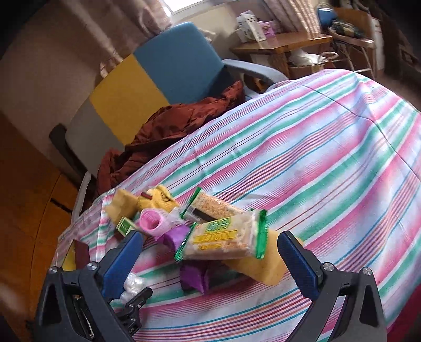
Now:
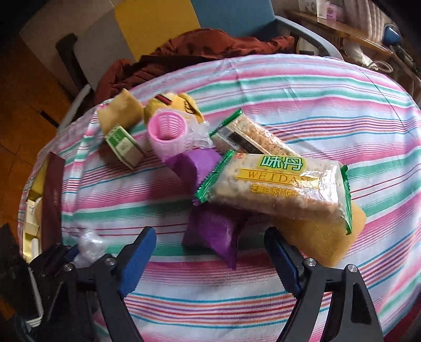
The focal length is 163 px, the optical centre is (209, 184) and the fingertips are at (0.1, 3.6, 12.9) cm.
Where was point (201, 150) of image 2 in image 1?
[177, 227]
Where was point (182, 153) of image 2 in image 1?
[165, 233]
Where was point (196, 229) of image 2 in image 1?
[184, 278]
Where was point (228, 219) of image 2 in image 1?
[197, 268]
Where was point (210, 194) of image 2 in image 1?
[183, 255]
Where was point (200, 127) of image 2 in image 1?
[171, 214]
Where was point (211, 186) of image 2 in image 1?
[182, 251]
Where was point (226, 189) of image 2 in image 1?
[189, 250]
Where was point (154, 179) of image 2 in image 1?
[156, 251]
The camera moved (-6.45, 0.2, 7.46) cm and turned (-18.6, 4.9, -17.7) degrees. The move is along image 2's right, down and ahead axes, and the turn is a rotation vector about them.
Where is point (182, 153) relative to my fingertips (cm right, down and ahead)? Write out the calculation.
In image 1: (165, 233)
Lens distortion: too large to triangulate
Estimated depth ≈ 14.3 cm
Right of the camera = (x − centre x) × depth ÷ focal length = (182 − 209) × 14.3 ÷ 163 = -2.4 cm
Down from the camera = (y − centre y) × depth ÷ focal length = (153 − 184) × 14.3 ÷ 163 = -2.7 cm
Offset = (right, down, depth) − fingertips = (-2.4, -2.7, 14.3) − (0.1, 3.6, 12.9) = (-2.5, -6.3, 1.4) cm
Would the fingertips close on that exact spot? no
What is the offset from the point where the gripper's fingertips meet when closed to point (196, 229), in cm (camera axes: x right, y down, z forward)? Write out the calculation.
In image 1: (184, 278)
Lens distortion: too large to triangulate
Estimated depth ≈ 12.5 cm
Right of the camera ≈ -1.1 cm
Down from the camera ≈ 3.6 cm
Offset = (right, down, depth) − fingertips = (-1.1, 3.6, 12.5) − (0.1, 3.6, 12.9) = (-1.2, 0.0, -0.4) cm
Would the fingertips close on that exact spot? yes
